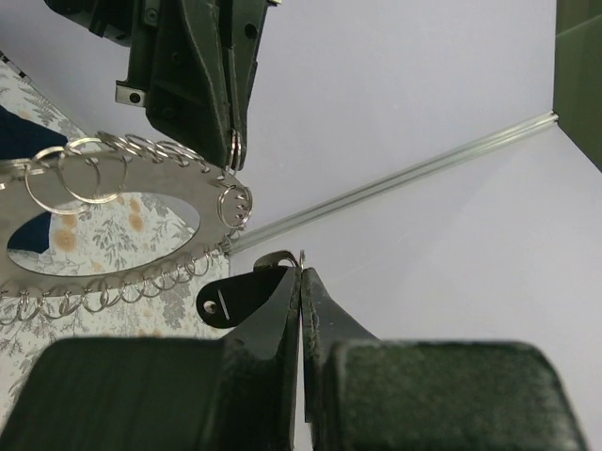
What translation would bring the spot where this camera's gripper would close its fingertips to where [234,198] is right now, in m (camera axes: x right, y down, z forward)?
(-0.032, -0.033, 0.026)

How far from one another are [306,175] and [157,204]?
37.0 centimetres

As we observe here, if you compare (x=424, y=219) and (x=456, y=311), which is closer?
(x=456, y=311)

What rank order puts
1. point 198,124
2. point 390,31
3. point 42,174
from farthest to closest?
1. point 390,31
2. point 198,124
3. point 42,174

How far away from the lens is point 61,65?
0.681m

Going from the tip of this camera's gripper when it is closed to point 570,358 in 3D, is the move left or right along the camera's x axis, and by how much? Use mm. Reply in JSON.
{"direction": "right", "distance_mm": 464}

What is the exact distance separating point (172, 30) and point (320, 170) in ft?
2.526

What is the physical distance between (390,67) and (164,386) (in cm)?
83.9

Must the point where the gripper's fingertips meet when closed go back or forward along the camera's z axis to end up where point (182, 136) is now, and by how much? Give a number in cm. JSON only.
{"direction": "forward", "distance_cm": 4.7}

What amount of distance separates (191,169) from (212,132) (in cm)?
2.6

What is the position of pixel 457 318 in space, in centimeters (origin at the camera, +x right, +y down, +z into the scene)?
(31.1, 18.1, 74.4)

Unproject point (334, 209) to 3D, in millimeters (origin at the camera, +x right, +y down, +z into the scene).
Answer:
(84, -58, 1036)

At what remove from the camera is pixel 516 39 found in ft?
2.480

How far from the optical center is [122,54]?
681mm

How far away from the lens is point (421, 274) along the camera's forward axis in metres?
0.827

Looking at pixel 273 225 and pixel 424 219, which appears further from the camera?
pixel 273 225

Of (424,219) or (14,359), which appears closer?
(14,359)

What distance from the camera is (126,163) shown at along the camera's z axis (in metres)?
0.139

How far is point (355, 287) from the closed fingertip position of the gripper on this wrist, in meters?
0.751

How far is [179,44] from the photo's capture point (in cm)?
19.7

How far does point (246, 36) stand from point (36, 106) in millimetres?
612

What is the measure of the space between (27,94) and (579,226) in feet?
3.508

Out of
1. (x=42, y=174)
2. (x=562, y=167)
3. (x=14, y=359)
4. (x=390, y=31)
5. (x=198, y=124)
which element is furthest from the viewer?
(x=562, y=167)

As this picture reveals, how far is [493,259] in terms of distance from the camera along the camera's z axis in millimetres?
781

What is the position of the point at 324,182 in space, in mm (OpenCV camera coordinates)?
(53, -126, 986)

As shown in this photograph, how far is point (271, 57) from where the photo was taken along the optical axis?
721 mm

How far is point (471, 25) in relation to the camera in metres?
0.723
